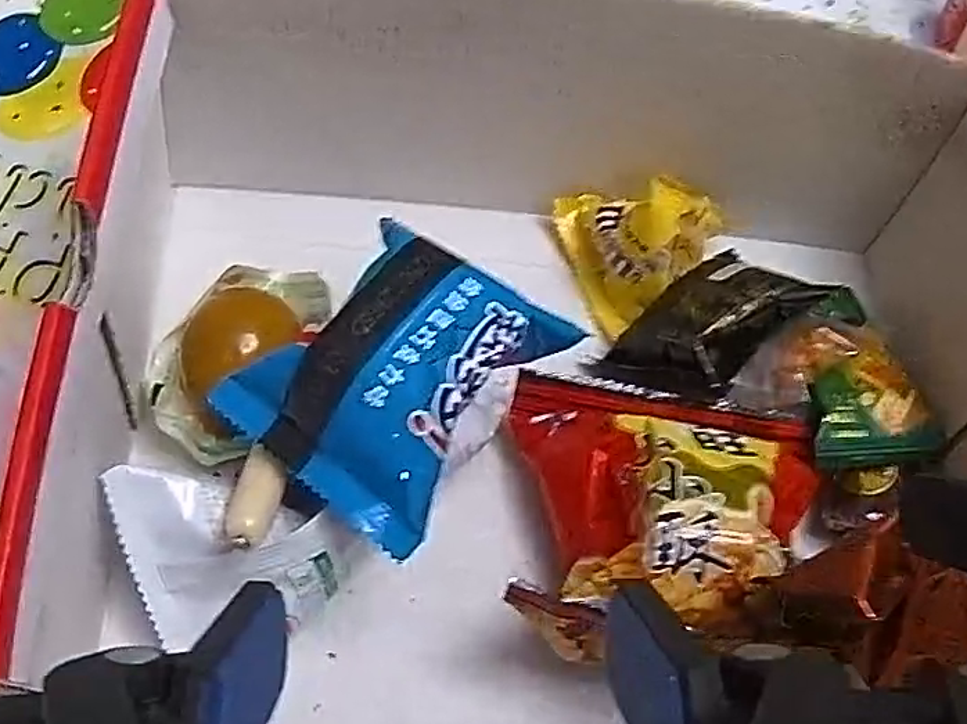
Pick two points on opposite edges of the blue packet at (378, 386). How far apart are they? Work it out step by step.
Actual span ≈ 7.0 cm
Opposite edges: (302, 483), (473, 268)
Span in pixels = √((473 − 302)² + (483 − 268)²) = 275 px
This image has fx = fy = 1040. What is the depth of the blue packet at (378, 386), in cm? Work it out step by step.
Depth = focal length × actual span ÷ span in pixels = 1040 × 7.0 ÷ 275 = 26.5 cm
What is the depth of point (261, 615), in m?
0.124
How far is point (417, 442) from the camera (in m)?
0.252
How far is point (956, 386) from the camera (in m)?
0.320
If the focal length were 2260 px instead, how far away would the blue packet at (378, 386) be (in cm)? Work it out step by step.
Depth = focal length × actual span ÷ span in pixels = 2260 × 7.0 ÷ 275 = 57.5 cm
